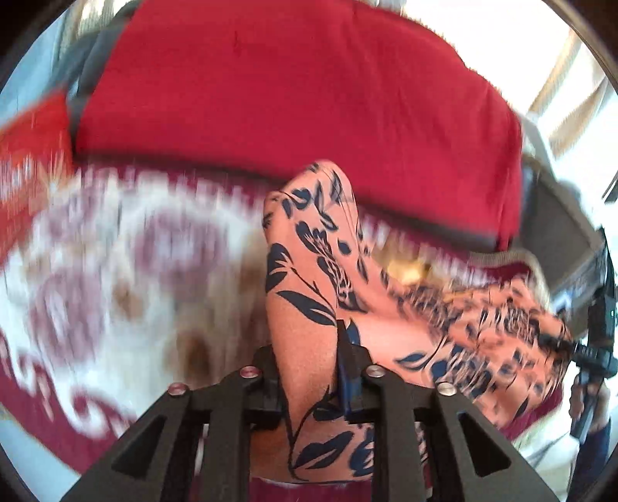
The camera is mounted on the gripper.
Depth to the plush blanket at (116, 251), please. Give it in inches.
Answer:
About 8.6 in from the camera.
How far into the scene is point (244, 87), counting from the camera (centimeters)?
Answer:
Point (244, 87) sits about 33.9 cm away.
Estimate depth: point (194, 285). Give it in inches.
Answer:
9.8 in.
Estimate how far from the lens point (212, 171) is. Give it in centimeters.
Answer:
The depth is 38.7 cm.
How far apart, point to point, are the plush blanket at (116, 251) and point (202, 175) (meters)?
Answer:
About 0.221 m, straight-line.
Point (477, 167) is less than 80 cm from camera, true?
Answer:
yes
